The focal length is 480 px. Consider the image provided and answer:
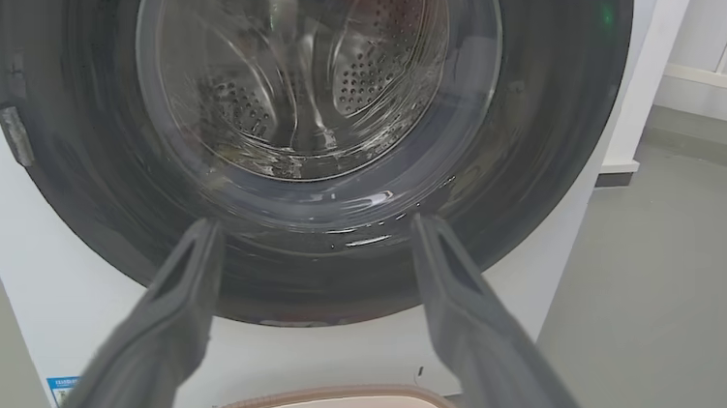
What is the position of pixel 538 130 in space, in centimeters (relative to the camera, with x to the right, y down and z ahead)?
(15.5, -6.6, 43.0)

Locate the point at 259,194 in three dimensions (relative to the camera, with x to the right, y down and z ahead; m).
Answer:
(-0.105, -0.009, 0.476)

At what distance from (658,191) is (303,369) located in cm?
117.4

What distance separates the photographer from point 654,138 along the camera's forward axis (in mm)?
1626

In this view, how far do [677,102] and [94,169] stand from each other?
1.96 m

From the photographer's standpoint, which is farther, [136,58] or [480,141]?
[480,141]

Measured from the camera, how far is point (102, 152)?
37.2cm

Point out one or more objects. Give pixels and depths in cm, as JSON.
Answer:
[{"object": "washing machine door", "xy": [555, 57], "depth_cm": 40.1}]

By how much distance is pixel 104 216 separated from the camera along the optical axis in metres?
0.39

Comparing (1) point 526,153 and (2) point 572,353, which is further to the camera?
(2) point 572,353

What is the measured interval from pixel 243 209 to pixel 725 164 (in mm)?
1648

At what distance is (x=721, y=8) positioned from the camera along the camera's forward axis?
155.2cm

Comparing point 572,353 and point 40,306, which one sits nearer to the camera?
point 40,306

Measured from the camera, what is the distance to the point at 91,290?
458mm

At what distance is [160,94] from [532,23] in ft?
1.04

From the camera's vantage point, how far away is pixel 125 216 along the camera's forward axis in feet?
1.30

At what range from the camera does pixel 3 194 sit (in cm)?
39.0

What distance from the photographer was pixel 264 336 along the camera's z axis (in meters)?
0.54
